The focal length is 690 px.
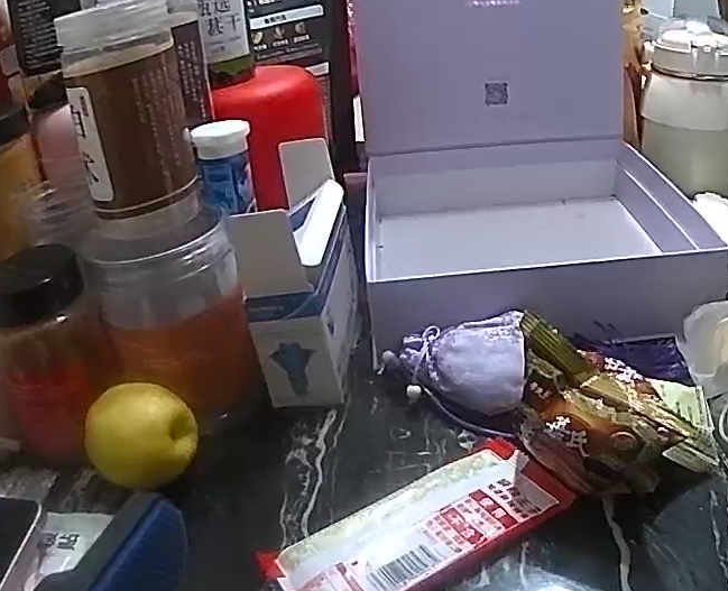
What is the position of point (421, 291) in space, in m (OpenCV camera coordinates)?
(0.032, -0.002, 0.383)

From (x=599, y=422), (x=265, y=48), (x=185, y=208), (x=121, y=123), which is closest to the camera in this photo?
(x=599, y=422)

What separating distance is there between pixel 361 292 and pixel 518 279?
0.14m

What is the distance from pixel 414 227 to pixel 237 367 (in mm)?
247

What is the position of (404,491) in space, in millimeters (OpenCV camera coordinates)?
(17, 89, 305)

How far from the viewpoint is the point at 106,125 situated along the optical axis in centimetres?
31.0

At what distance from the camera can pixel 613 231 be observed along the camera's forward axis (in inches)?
20.54

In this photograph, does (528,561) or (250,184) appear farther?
(250,184)

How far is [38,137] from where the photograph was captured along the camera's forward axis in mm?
405

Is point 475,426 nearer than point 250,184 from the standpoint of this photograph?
Yes

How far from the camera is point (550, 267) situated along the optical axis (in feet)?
1.23

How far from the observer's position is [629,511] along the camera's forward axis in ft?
0.94

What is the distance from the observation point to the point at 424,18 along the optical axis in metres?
0.52

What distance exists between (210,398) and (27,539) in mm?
125

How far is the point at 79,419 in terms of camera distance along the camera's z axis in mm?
348

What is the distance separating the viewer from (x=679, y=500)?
285mm

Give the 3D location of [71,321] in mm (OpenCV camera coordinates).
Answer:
(-153, 13, 337)

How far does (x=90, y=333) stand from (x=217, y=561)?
136 millimetres

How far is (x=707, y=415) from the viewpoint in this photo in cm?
30.1

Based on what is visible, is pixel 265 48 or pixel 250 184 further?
pixel 265 48

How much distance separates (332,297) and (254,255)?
6.0cm

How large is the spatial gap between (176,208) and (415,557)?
20.4 cm

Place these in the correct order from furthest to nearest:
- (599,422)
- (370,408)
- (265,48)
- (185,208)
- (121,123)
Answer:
1. (265,48)
2. (370,408)
3. (185,208)
4. (121,123)
5. (599,422)
